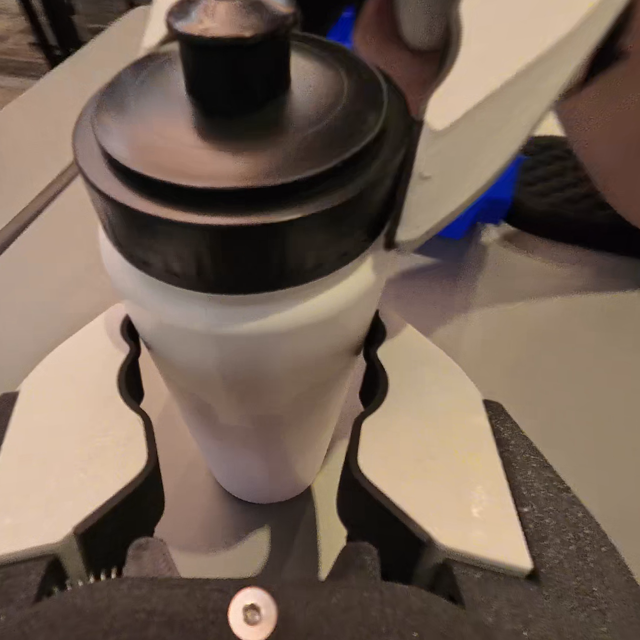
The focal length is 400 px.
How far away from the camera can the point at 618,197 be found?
317mm

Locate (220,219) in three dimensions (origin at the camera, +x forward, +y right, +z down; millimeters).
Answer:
(62, -16, -16)

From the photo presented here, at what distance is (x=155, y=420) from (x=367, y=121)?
0.758ft

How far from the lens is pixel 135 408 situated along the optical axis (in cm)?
7.8

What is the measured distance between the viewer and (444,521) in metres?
0.068

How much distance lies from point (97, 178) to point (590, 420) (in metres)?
0.303

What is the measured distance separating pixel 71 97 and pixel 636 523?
2.153 feet

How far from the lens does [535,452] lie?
0.276 ft

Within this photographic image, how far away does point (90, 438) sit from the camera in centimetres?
7.0

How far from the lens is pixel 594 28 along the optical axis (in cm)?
7.8

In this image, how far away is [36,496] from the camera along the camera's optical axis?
5.9 centimetres

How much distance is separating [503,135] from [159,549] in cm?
8.9

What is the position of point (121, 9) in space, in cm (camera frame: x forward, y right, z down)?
(237.7, -125.9, -191.8)

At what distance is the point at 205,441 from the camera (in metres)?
0.139

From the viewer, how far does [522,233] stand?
1.214 feet

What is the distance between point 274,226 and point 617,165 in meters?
0.312

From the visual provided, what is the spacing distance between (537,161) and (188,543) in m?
0.412

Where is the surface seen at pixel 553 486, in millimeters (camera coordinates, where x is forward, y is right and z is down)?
(77, 39, 29)
